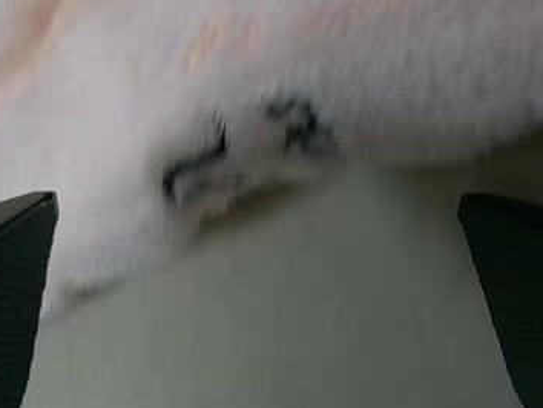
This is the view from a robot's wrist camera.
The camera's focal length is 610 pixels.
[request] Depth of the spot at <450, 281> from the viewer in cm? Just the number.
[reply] 10.7
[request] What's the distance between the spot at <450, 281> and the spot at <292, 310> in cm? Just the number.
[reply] 3.9
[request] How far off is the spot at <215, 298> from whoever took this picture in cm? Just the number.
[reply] 15.0
